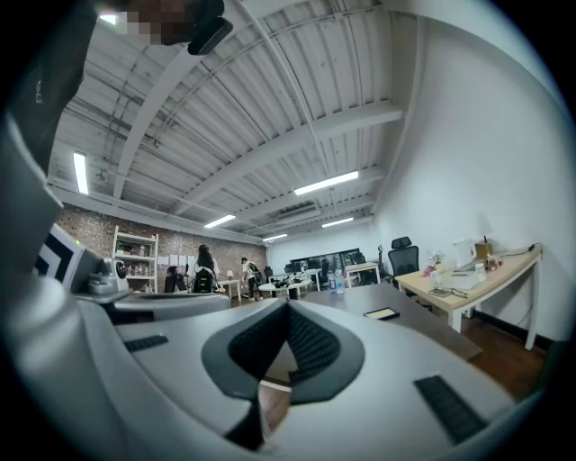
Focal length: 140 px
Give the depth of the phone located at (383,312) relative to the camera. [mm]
Estimated at 535 millimeters.
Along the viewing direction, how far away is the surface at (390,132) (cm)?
Approximately 178.8 centimeters.
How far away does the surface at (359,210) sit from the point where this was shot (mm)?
Roughly 4656 millimeters.
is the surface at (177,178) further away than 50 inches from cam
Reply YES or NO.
YES
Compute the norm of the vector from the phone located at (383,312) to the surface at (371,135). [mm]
That's roughly 2782 millimeters.
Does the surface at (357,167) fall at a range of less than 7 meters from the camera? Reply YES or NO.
YES
